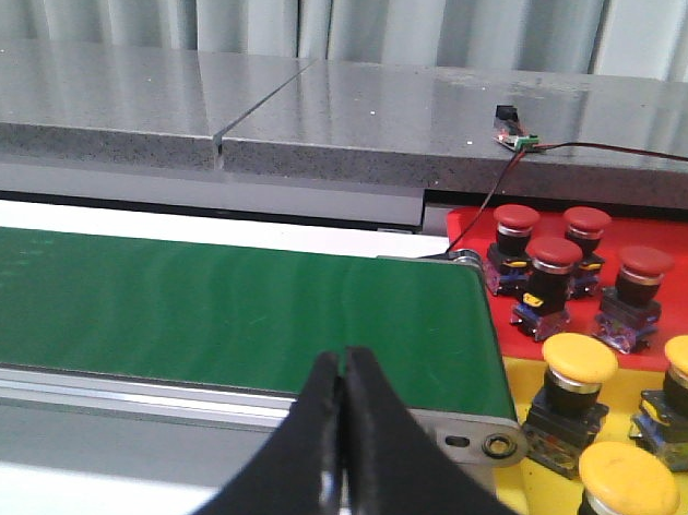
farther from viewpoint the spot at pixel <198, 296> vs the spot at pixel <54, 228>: spot at pixel <54, 228>
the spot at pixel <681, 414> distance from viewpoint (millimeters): 309
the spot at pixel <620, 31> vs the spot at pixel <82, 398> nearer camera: spot at pixel <82, 398>
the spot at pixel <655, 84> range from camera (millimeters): 967
